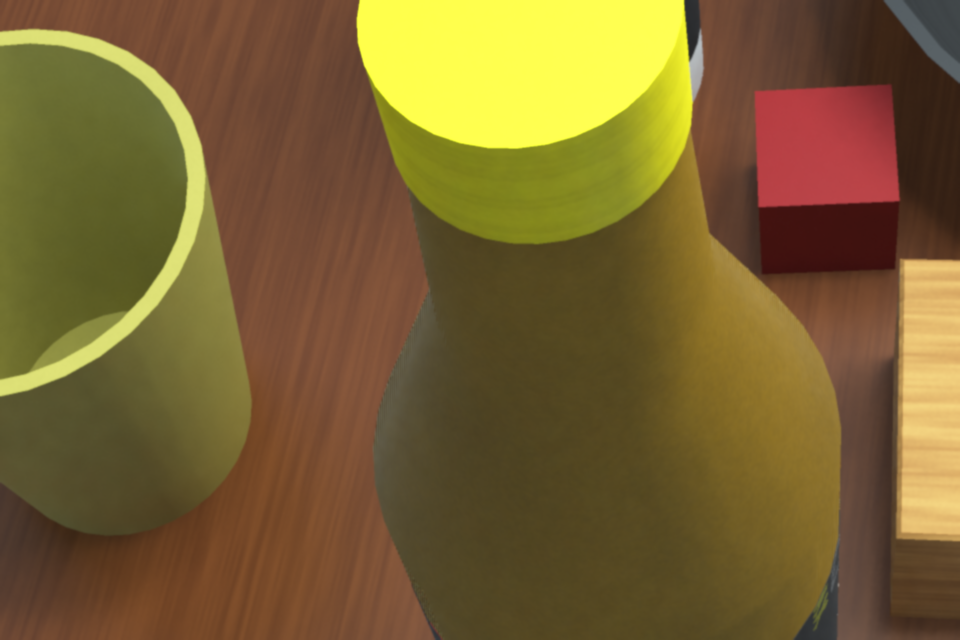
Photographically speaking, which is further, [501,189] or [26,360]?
[26,360]

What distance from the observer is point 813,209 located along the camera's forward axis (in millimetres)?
427

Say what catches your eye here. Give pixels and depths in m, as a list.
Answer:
- cup (85,268): 0.448 m

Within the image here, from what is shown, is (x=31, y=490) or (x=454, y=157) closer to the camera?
(x=454, y=157)

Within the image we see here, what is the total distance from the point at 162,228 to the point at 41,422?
0.07 m

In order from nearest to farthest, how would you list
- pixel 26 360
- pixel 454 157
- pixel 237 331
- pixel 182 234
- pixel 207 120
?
pixel 454 157 < pixel 182 234 < pixel 237 331 < pixel 26 360 < pixel 207 120

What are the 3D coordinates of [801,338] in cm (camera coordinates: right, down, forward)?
(4.0, 0.2, 27.9)

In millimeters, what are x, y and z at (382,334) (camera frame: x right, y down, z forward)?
(-20, 3, 455)

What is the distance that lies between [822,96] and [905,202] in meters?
0.03

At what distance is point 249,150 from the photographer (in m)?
0.48

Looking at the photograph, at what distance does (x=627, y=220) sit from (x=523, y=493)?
1.97 inches

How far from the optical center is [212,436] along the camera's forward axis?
42.4 cm

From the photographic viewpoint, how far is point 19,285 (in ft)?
1.46

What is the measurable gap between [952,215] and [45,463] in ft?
0.61

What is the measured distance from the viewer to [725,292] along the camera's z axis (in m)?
0.25

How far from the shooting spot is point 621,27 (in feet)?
0.66

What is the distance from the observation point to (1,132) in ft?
1.36

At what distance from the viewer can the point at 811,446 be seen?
0.889ft
